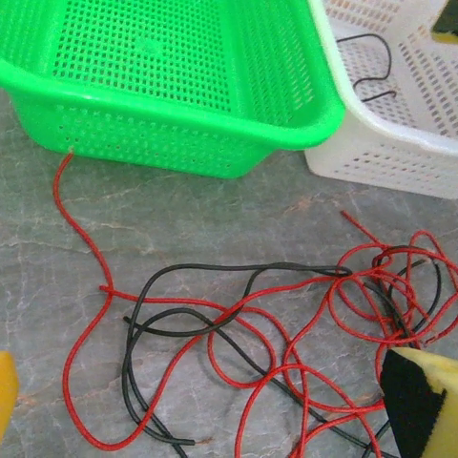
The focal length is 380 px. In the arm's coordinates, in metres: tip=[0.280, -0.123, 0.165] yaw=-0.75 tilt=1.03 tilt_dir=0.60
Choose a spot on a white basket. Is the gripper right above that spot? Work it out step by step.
White basket: pixel (430, 140)
Spot straight below the gripper: (109, 415)
Gap right in the picture ≈ 0.196 m
Gap up in the picture ≈ 0.176 m
Picture right, in the arm's axes = (cos(yaw), sin(yaw)) = (cos(-0.75), sin(-0.75)) = (0.732, -0.682)
Picture up, in the arm's axes = (-sin(yaw), cos(yaw)) = (0.682, 0.732)
Move = gap right × picture right + gap up × picture up = 0.196 × (0.732, -0.682) + 0.176 × (0.682, 0.732) = (0.264, -0.005) m
New position = tip + move = (0.280, -0.123) + (0.264, -0.005) = (0.544, -0.128) m
Distance to move = √(0.264² + (-0.005)²) = 0.264 m
Lined up (within 0.02 m)? 0.264 ≥ 0.02, so no
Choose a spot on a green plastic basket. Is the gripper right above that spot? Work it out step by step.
Green plastic basket: pixel (195, 86)
Spot straight below the gripper: (109, 415)
Gap right in the picture ≈ 0.049 m
Gap up in the picture ≈ 0.293 m
Picture right, in the arm's axes = (cos(yaw), sin(yaw)) = (cos(-0.75), sin(-0.75)) = (0.732, -0.682)
Picture up, in the arm's axes = (-sin(yaw), cos(yaw)) = (0.682, 0.732)
Move = gap right × picture right + gap up × picture up = 0.049 × (0.732, -0.682) + 0.293 × (0.682, 0.732) = (0.236, 0.181) m
New position = tip + move = (0.280, -0.123) + (0.236, 0.181) = (0.516, 0.058) m
Distance to move = √(0.236² + 0.181²) = 0.297 m
Lined up (within 0.02 m)? 0.297 ≥ 0.02, so no
